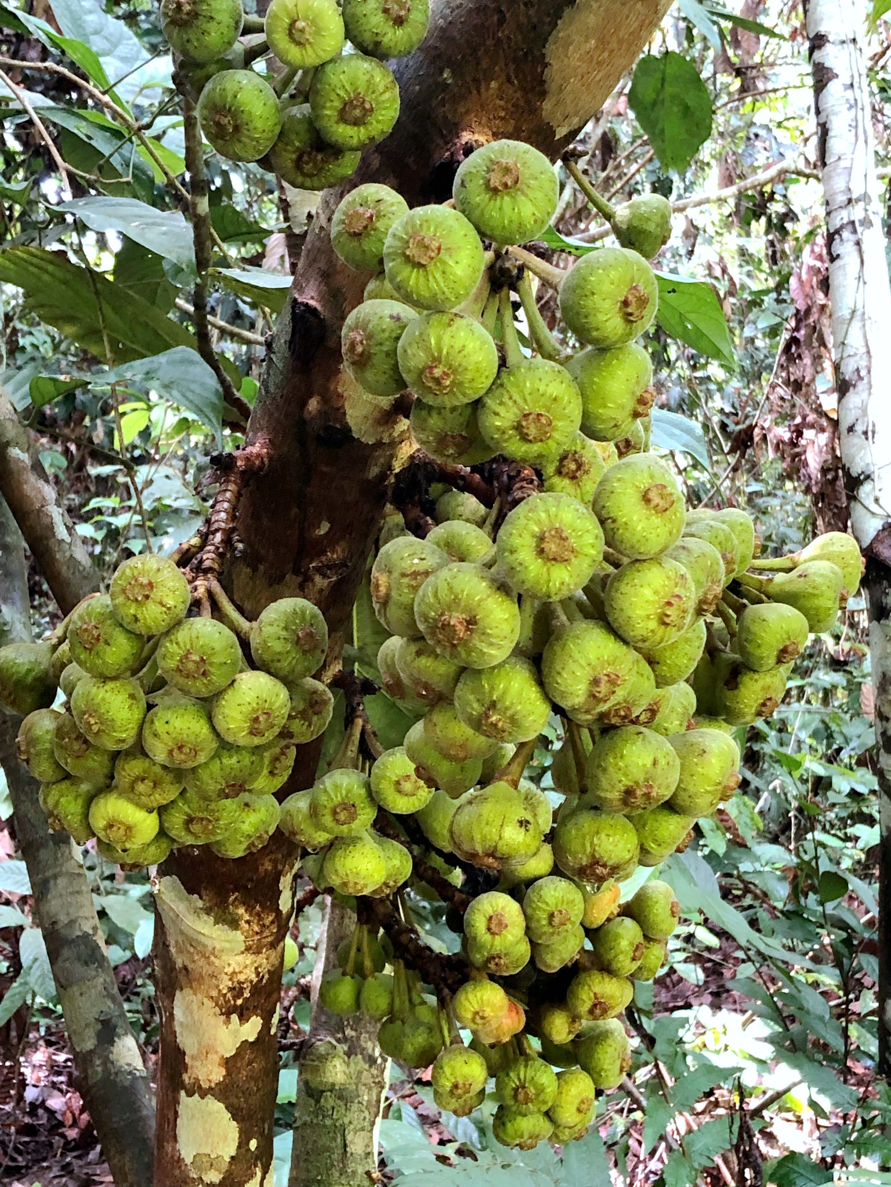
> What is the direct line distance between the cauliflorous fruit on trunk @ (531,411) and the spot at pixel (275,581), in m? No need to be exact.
roughly 0.19 metres
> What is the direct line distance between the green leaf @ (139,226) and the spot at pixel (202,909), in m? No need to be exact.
roughly 0.40 metres
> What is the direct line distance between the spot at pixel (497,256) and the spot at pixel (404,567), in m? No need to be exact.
roughly 0.12 metres
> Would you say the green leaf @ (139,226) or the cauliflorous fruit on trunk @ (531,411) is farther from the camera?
It would be the green leaf.
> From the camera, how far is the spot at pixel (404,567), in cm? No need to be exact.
It's about 52 centimetres away.
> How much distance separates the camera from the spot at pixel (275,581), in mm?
Close to 617 millimetres.
